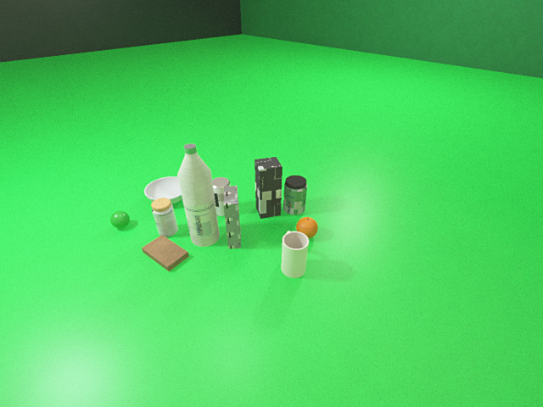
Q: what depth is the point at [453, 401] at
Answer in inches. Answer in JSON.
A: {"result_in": 22.1}
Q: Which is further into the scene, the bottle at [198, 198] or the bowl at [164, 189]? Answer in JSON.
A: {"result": "bowl"}
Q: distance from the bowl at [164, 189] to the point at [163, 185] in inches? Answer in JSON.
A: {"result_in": 0.7}
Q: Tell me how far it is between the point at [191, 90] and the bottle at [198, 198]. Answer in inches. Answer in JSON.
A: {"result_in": 67.5}
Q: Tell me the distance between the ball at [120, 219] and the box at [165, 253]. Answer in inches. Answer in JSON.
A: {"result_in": 8.3}
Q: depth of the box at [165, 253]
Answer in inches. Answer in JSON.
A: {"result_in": 33.0}
